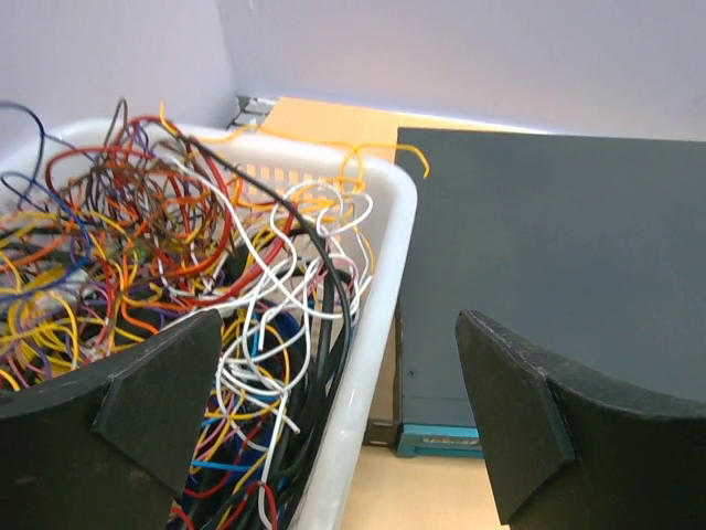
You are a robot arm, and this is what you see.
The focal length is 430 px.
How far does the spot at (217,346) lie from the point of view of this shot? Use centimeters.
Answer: Approx. 14.9 centimeters
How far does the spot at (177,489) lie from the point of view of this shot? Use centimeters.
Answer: Approx. 11.5 centimeters
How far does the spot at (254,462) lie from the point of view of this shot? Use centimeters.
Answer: Approx. 18.1 centimeters
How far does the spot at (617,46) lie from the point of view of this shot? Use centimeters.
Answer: Approx. 40.7 centimeters
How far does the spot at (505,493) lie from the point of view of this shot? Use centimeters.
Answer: Approx. 10.7 centimeters
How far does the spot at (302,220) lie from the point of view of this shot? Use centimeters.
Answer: Approx. 20.8 centimeters
